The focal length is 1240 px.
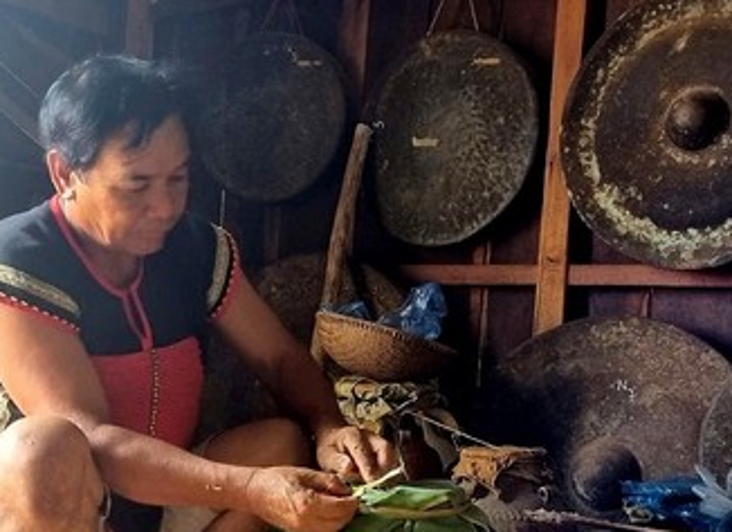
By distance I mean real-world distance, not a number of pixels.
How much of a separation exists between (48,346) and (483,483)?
1.08m

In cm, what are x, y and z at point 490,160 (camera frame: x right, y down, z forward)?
(37, -31, 364)

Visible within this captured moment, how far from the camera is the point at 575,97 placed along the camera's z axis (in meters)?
3.47

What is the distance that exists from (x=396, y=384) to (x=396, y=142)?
2.94ft

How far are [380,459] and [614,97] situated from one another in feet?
5.00

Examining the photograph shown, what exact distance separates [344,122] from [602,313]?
1074 mm

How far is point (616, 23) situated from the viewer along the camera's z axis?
11.3ft

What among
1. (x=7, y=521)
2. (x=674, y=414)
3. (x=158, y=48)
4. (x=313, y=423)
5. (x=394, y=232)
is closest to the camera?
(x=7, y=521)

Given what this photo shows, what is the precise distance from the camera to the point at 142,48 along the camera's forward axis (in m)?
4.41

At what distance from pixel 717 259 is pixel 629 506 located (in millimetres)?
864

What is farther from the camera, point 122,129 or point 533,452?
point 533,452

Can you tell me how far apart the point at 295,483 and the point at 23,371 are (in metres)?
0.56

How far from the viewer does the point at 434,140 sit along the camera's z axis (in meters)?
3.75

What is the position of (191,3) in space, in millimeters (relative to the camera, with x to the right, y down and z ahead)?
(-591, -891, 4356)

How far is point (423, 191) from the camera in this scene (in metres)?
3.75

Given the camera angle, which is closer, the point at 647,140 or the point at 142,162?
the point at 142,162

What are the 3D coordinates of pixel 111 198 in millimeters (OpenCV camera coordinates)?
(-467, -121, 2317)

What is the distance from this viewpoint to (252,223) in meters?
4.21

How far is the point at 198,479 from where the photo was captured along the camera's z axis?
2.03 meters

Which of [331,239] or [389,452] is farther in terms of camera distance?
[331,239]

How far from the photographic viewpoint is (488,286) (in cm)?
363

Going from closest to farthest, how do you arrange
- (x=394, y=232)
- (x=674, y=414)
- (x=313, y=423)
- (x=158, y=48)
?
(x=313, y=423), (x=674, y=414), (x=394, y=232), (x=158, y=48)

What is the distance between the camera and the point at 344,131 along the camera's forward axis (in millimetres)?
3960
